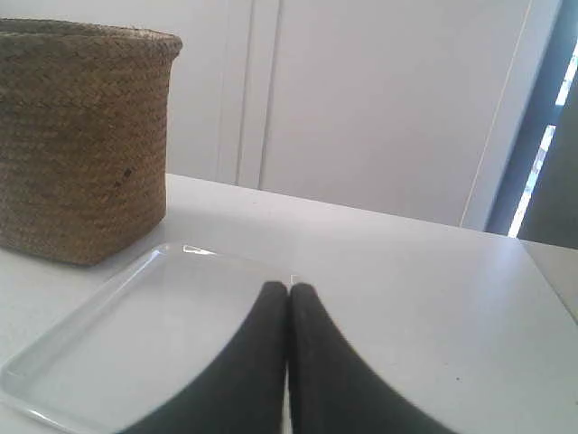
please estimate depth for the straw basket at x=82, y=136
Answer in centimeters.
approximately 42.5 centimeters
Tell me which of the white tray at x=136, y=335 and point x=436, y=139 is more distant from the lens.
point x=436, y=139
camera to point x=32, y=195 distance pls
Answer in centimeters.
approximately 44.8 centimeters
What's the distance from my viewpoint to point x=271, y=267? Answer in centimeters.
approximately 53.1 centimeters
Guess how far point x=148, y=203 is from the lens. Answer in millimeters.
approximately 549 millimeters
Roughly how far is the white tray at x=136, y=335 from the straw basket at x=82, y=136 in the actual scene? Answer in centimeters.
approximately 19.3 centimeters
